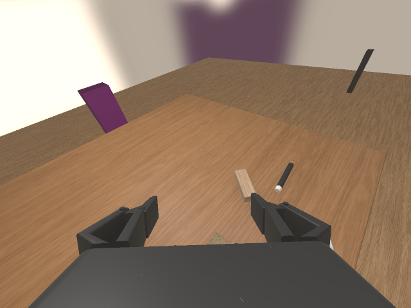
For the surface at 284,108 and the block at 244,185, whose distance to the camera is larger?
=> surface at 284,108
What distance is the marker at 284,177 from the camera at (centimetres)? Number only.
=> 47
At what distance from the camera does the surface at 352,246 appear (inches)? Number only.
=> 13
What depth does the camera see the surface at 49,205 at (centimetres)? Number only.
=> 51
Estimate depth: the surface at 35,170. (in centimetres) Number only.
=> 65
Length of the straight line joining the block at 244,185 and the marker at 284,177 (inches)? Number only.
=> 5
